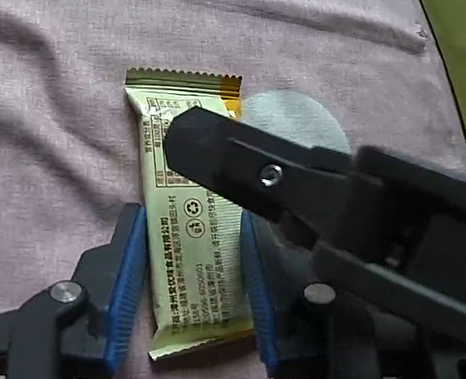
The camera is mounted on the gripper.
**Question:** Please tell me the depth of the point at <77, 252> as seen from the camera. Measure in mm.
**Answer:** 114

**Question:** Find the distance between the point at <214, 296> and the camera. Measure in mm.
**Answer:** 122

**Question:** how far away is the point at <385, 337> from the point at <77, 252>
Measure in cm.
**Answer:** 8.7

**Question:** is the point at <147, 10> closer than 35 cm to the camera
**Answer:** yes

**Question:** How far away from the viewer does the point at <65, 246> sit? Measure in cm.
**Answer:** 11.3

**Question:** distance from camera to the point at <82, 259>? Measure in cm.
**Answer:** 9.6

